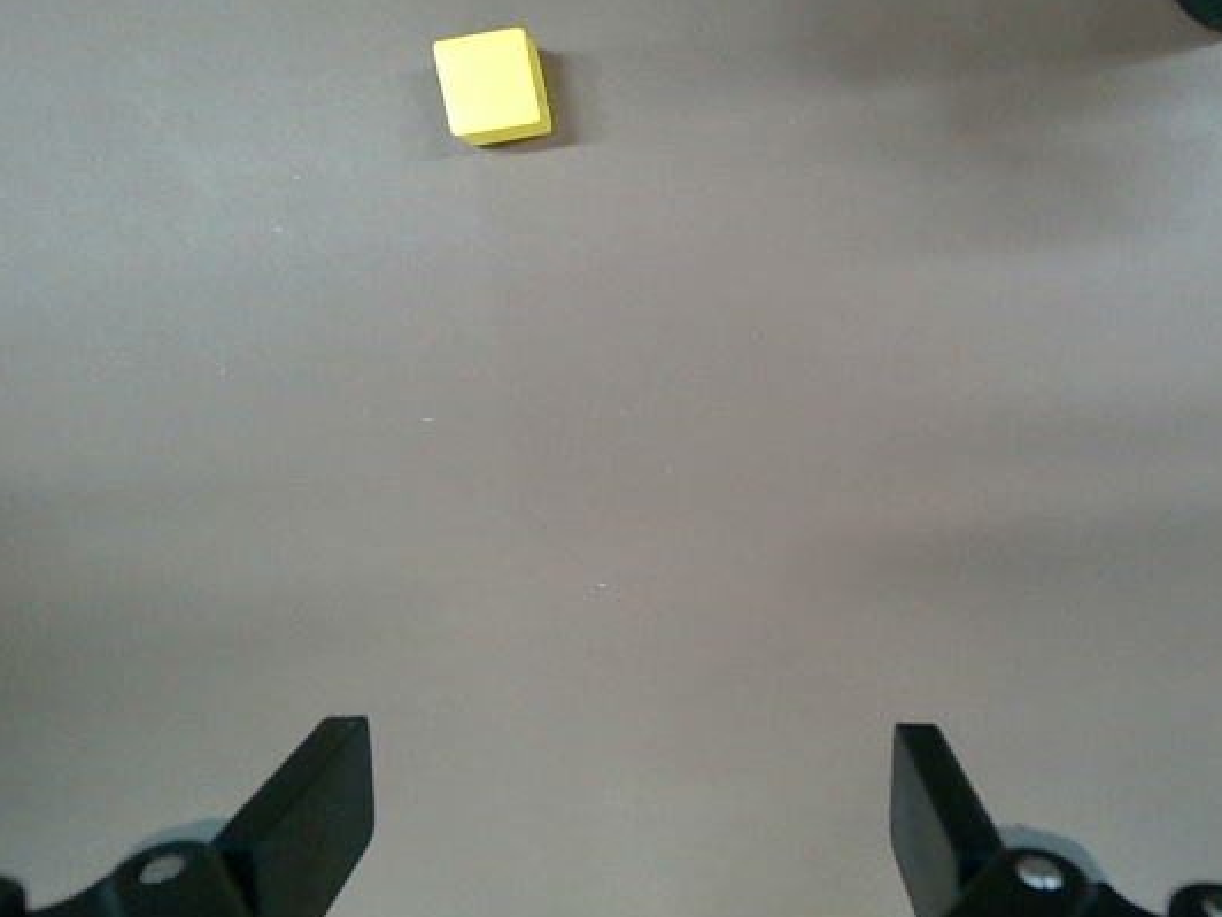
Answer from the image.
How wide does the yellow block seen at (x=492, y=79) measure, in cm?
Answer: It's about 5.4 cm across.
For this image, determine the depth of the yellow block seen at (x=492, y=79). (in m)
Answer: About 0.463 m from the camera.
